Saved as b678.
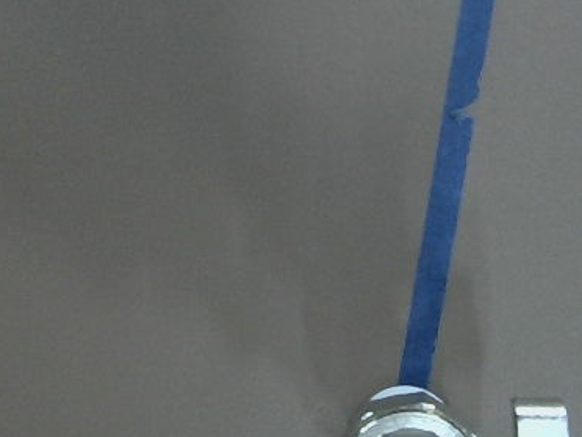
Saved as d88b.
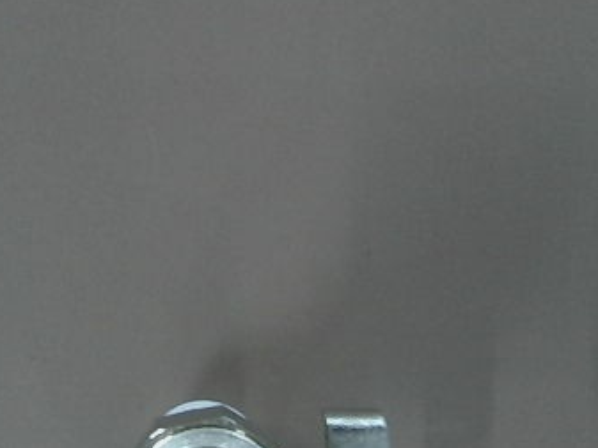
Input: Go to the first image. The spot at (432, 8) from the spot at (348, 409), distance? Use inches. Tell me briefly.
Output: 5.1 inches
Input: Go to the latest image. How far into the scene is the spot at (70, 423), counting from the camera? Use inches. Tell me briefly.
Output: About 8.7 inches.
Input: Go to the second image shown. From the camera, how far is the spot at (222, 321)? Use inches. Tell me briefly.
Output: Somewhere near 8.9 inches.
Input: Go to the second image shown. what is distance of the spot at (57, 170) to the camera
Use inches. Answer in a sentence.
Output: The camera is 8.5 inches from the spot at (57, 170).
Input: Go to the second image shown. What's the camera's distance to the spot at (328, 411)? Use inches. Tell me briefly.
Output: Looks like 9.0 inches.
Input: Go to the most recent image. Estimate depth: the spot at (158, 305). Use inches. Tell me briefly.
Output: Depth: 8.8 inches.
